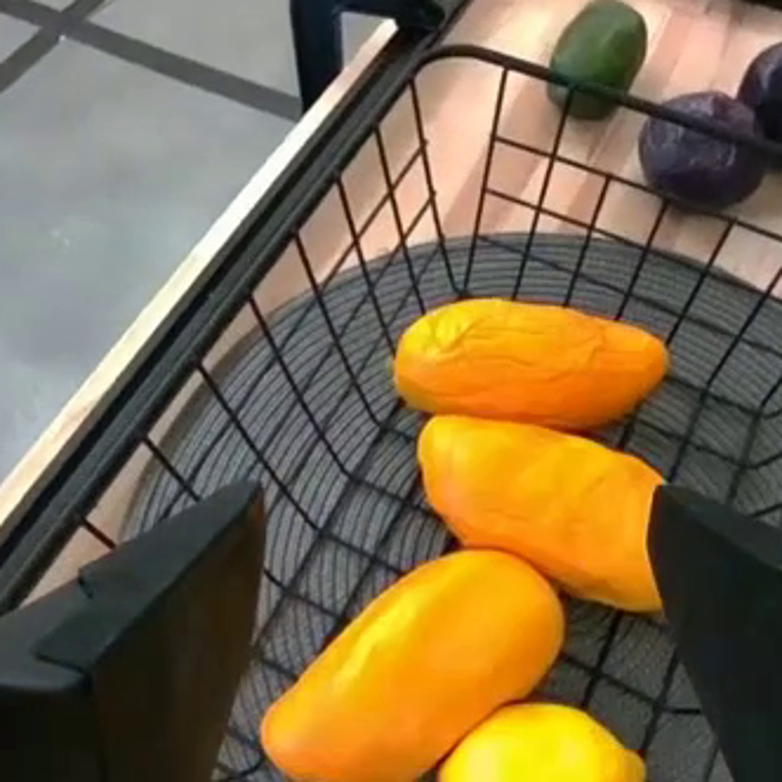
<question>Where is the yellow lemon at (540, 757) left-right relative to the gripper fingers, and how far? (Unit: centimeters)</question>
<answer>3.3 cm right.</answer>
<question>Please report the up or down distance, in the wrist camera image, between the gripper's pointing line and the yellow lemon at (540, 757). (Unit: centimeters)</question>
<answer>13.6 cm down.</answer>
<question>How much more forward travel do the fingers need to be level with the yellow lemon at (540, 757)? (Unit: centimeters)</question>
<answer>~8.9 cm.</answer>
